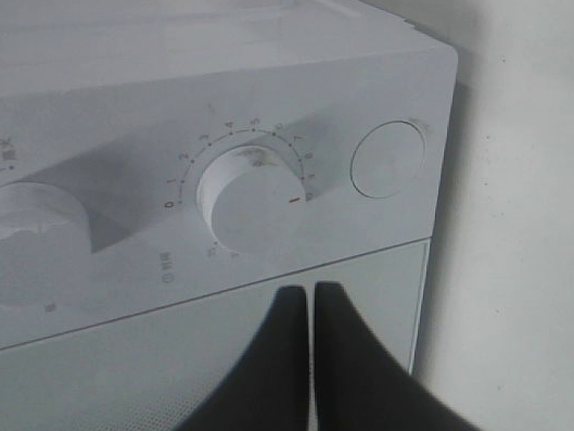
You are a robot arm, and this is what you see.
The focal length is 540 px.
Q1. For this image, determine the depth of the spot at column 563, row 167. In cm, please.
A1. Roughly 19 cm.

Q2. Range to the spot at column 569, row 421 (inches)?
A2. Maybe 8 in.

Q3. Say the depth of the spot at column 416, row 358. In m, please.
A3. Close to 0.31 m.

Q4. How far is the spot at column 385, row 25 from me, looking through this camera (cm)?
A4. Looks like 24 cm.

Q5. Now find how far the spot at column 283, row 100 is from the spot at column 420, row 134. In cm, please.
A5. Just about 6 cm.

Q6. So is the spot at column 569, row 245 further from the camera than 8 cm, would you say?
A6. yes

